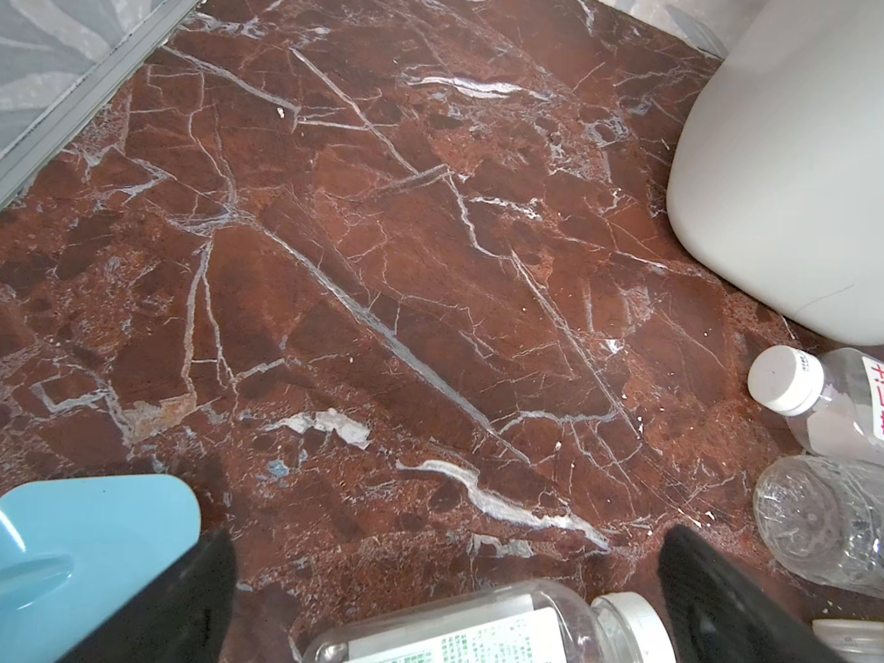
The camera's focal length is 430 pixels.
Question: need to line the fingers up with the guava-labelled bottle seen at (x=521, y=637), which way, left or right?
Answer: Right

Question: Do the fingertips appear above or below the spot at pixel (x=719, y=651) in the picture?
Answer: Above

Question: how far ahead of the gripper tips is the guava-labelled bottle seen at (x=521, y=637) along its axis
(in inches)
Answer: Approx. 1.6 inches

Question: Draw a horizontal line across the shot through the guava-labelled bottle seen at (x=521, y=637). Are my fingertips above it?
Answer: Yes

